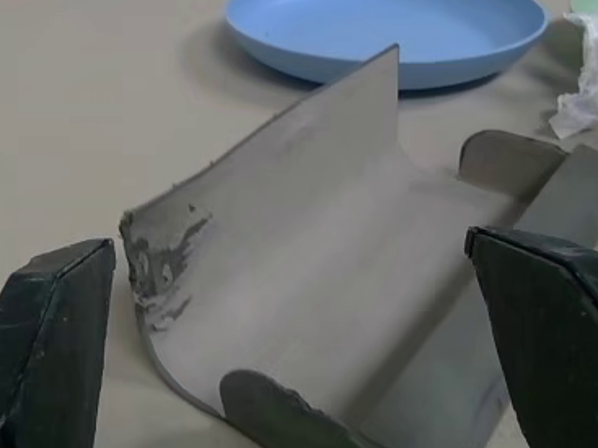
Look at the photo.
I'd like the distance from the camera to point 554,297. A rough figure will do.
8 cm
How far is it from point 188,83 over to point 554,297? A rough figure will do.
28 cm
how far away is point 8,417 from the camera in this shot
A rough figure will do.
6 cm
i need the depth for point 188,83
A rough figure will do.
33 cm
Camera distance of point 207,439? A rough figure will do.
17 cm
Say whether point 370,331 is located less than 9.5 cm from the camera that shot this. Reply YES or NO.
NO
